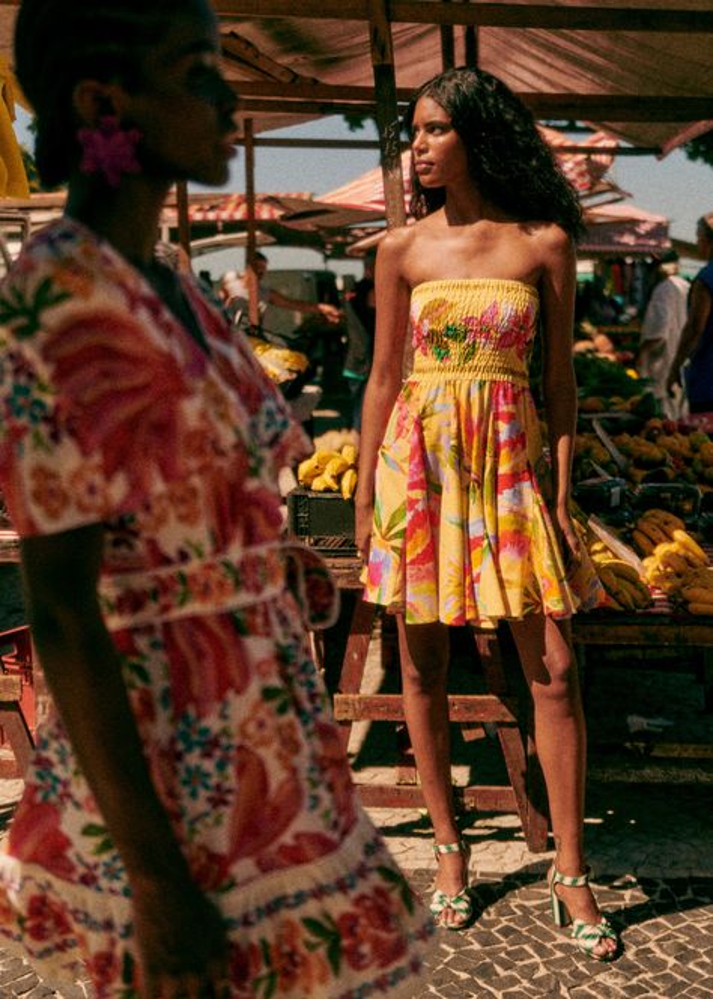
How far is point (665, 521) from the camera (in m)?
5.289
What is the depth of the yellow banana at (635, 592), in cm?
409.0
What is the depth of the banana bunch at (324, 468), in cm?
486.7
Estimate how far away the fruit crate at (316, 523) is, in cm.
447.7
